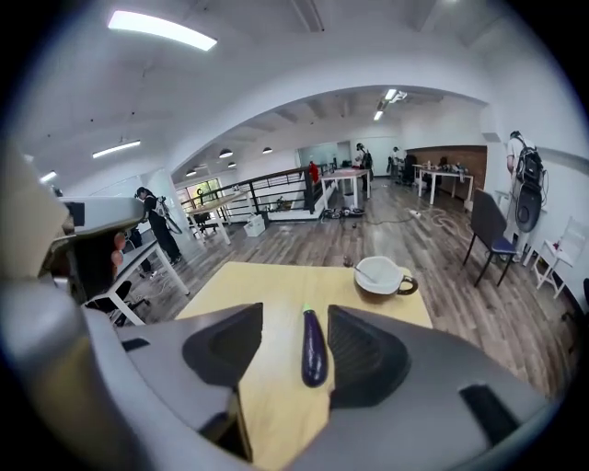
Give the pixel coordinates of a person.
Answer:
(152, 216)

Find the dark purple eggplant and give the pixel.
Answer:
(315, 350)

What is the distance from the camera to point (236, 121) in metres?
2.248

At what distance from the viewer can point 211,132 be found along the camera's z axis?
2525 mm

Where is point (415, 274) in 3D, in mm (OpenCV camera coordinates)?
(1167, 368, 1095)

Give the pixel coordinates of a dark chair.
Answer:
(492,229)

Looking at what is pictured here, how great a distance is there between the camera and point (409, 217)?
2.124m

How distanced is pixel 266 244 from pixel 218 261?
83.7cm

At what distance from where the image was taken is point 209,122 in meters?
2.403

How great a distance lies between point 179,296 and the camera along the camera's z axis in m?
1.470

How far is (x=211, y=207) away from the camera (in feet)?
7.203

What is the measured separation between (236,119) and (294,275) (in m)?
3.373

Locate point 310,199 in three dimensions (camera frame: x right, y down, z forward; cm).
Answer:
(27.4, -74.2, 264.9)

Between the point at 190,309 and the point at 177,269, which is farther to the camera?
the point at 177,269

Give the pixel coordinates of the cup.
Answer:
(382, 274)

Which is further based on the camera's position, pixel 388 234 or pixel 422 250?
pixel 388 234

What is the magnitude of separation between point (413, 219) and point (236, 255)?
10.233 feet

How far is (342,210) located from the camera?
8.498 ft

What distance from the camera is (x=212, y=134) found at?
2544 mm

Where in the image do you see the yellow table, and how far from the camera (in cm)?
(276,285), 37.1 cm

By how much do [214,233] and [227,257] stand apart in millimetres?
1714

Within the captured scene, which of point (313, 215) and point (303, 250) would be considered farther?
point (313, 215)
